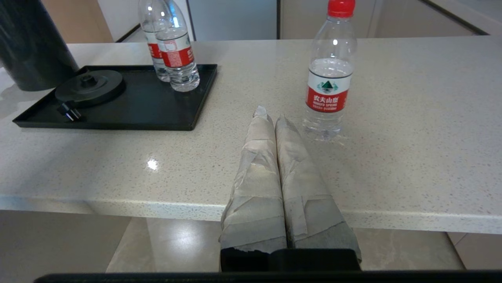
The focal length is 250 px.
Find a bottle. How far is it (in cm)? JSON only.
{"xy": [335, 42], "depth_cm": 31.8}
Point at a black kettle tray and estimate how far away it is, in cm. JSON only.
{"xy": [150, 107], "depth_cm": 50.9}
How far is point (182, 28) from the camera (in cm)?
47.3
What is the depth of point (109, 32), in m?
2.821
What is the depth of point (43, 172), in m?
0.394
